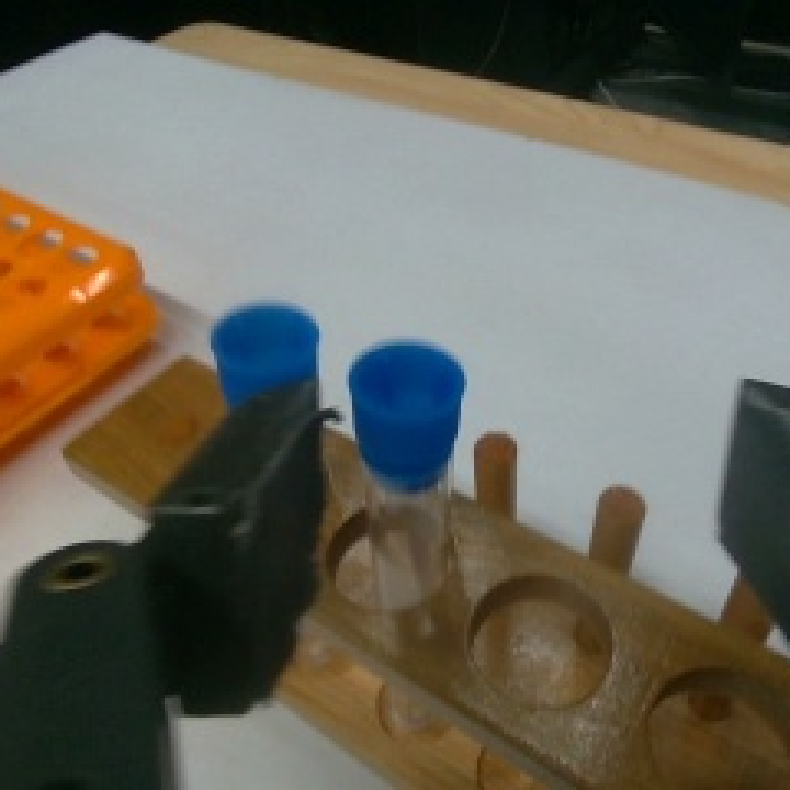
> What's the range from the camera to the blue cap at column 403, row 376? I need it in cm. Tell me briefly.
It's 10.3 centimeters away.
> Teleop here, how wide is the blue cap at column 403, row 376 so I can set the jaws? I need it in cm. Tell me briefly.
Roughly 1.4 centimeters.
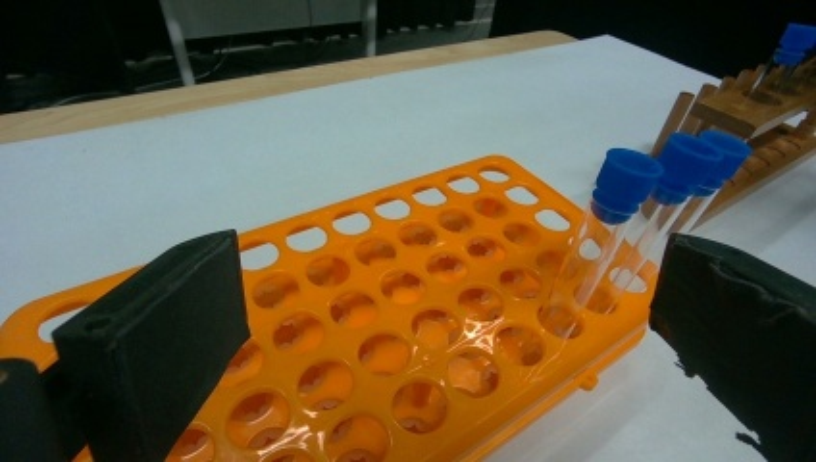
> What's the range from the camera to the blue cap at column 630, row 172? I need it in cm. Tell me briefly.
It's 11.9 centimeters away.
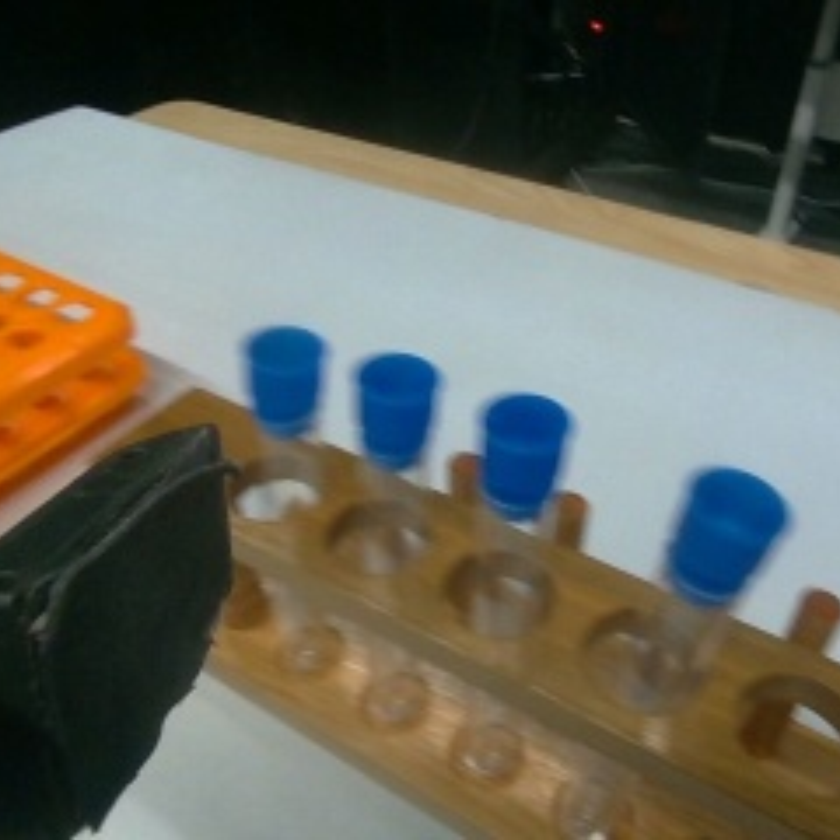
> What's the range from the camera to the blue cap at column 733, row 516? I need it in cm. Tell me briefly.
It's 11.5 centimeters away.
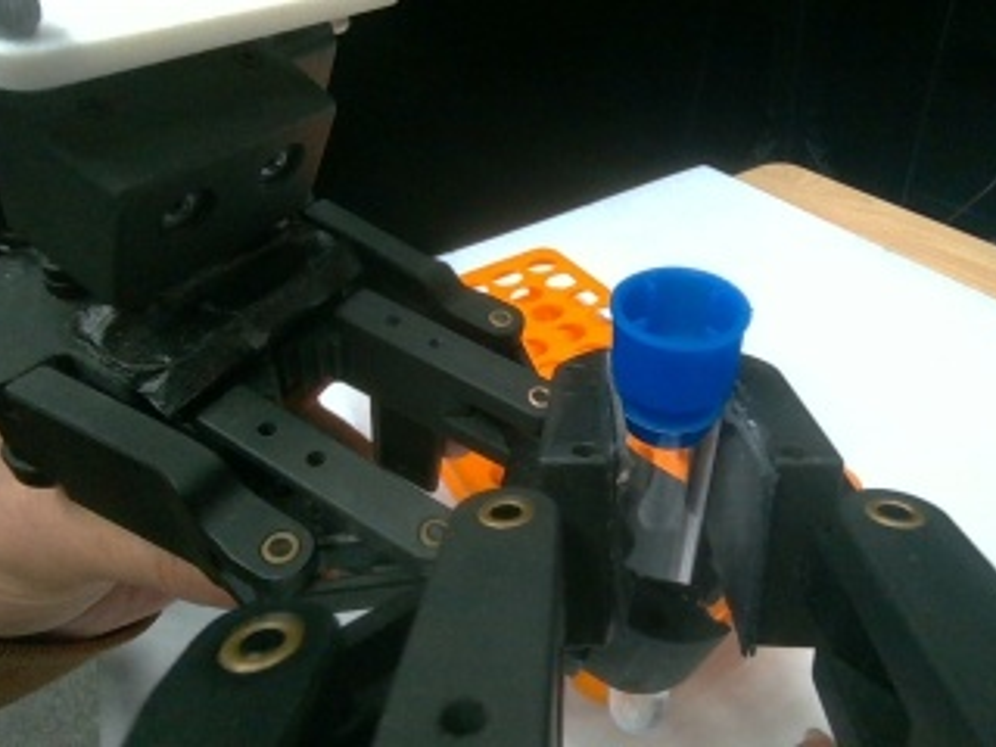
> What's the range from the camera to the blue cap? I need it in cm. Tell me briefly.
It's 7.6 centimeters away.
